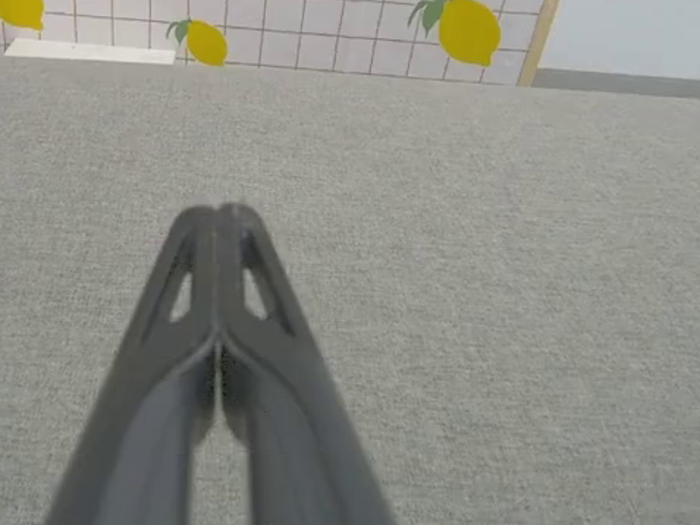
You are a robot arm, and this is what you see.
What distance separates the point at (427,267) from the camera? Roughly is fine.
Answer: 11 inches
how far away is the point at (642,386) from the camera in this shot
Roughly is fine.
Answer: 10 inches
Is the point at (128,141) located more distant from the camera compared to the point at (486,508)? Write 1 for yes and 0 for no.
Answer: 1
Between the point at (131,19) and the point at (416,241), what's closest to the camera?
Answer: the point at (416,241)
How far from the camera would you say the point at (24,389) is? Roughly is fine.
Answer: 8 inches
Give the 3D distance separating the point at (642,386) and the point at (486,508). Roughly is fine.
Answer: 3 inches
Kindly provide the distance between the point at (128,141) and the point at (427,267). Roughly is fine.
Answer: 6 inches
